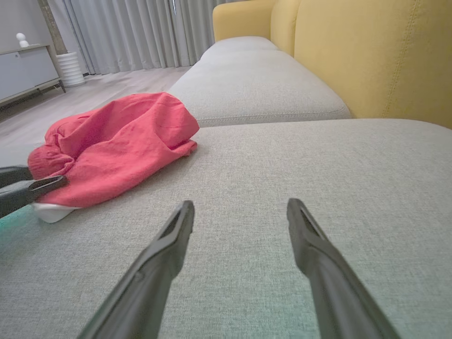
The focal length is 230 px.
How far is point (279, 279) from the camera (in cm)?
17.8
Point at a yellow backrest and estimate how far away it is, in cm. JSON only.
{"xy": [419, 59], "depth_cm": 44.3}
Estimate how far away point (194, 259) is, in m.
0.190
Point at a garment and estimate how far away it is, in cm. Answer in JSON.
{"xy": [110, 145], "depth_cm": 26.8}
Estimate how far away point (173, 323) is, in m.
0.159
